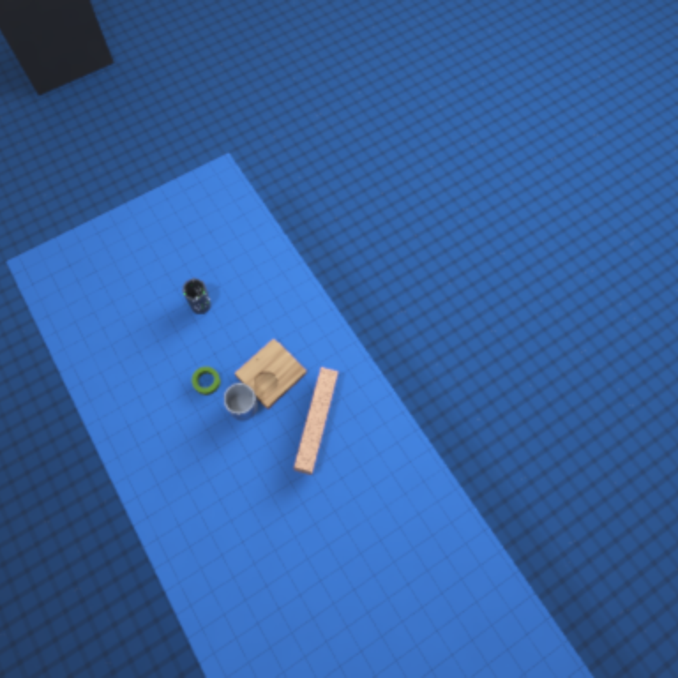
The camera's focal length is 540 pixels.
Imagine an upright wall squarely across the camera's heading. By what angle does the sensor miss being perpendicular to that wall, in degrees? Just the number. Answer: 21
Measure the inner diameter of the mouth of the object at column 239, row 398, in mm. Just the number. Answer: 48
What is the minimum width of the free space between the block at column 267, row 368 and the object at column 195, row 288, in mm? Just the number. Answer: 133
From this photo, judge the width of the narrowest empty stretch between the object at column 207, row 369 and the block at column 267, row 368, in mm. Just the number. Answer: 29
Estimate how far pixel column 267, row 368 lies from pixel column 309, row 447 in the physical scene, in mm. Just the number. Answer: 166
